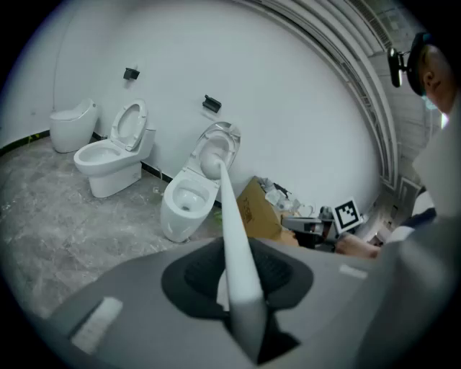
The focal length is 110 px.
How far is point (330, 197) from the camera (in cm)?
144.9
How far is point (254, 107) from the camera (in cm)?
98.0
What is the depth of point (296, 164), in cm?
123.4
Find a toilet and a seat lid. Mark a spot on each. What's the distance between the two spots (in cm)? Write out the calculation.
Toilet: pixel (189, 196), depth ≈ 96.4 cm
Seat lid: pixel (220, 140), depth ≈ 94.3 cm
Gap across the image ≈ 58.7 cm
Depth gap = 96.4 - 94.3 = 2.1 cm
Distance = √(gap across the image² + depth gap²) = √(58.7² + 2.1²) = 58.7 cm
